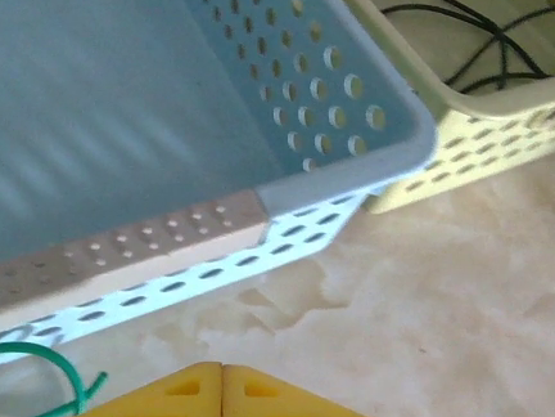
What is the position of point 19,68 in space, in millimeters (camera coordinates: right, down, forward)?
(-128, -70, 237)

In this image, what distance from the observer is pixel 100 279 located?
11.1 cm

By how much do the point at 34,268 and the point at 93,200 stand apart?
10.6 cm

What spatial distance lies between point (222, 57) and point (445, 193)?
13.2 centimetres

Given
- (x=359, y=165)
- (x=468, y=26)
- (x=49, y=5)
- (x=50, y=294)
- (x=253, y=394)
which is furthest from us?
(x=468, y=26)

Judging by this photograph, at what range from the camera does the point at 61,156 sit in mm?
216

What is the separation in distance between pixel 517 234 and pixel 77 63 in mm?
232

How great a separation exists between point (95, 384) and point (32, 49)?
6.84 inches

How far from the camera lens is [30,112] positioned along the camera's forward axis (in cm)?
22.5

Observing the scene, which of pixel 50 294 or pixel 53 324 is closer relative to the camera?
pixel 50 294

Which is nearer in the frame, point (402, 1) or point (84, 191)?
point (84, 191)

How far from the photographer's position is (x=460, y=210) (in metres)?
0.256

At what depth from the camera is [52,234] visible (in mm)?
196

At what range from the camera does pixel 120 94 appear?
0.794 feet

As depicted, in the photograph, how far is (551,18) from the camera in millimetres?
339

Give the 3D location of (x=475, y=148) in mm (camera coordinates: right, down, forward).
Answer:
(80, -24, 215)

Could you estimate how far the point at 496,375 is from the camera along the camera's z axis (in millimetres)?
214
